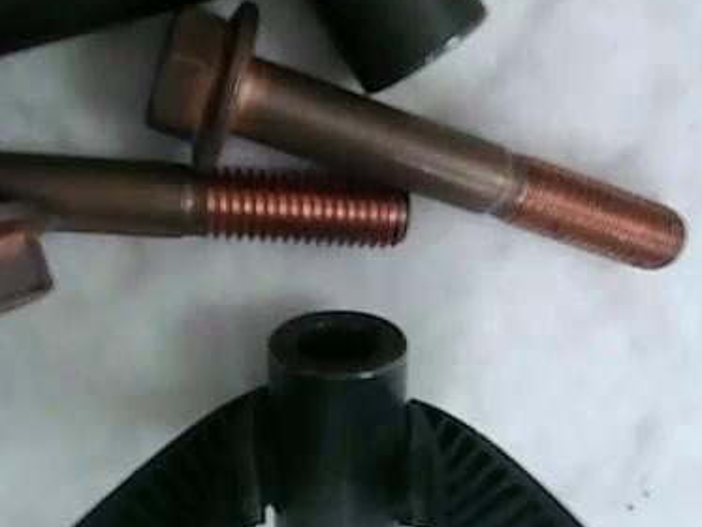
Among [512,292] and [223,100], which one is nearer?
[223,100]

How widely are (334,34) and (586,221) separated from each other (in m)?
0.042

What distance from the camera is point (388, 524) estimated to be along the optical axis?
4.49 inches

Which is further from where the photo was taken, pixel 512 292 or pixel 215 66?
pixel 512 292

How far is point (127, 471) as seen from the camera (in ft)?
0.391

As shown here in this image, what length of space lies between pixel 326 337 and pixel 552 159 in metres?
0.041

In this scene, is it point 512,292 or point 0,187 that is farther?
point 512,292

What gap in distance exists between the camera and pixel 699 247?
0.126 metres

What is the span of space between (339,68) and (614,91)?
0.039 m

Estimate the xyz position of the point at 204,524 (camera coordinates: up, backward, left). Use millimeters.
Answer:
(-30, -96, 17)

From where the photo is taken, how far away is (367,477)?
109 mm

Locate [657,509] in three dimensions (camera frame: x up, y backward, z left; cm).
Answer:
(-3.9, -13.3, -4.9)

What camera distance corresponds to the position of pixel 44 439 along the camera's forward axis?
0.381ft

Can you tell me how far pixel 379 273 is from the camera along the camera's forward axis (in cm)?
12.0

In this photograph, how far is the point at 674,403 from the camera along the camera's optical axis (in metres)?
0.130

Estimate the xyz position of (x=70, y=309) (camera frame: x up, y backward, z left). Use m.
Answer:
(-0.006, -0.114, 0.037)

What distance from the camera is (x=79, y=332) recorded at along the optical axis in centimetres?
11.4

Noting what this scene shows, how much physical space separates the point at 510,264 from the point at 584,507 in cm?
4.1

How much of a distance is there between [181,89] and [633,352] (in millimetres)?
77

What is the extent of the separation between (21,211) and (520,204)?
0.201 feet

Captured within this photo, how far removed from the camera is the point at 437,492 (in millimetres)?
101
